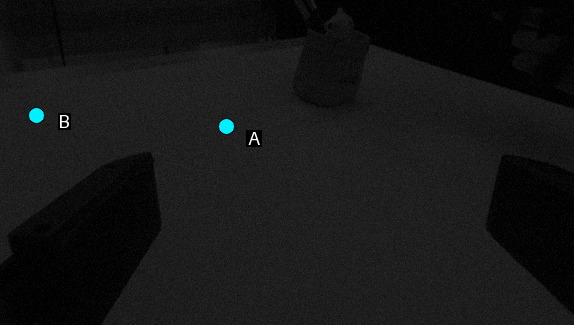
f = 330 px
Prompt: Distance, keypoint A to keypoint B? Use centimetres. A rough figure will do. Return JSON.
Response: {"result_cm": 17}

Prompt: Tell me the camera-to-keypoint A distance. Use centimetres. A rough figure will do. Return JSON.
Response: {"result_cm": 32}

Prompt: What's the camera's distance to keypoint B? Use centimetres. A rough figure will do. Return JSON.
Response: {"result_cm": 29}

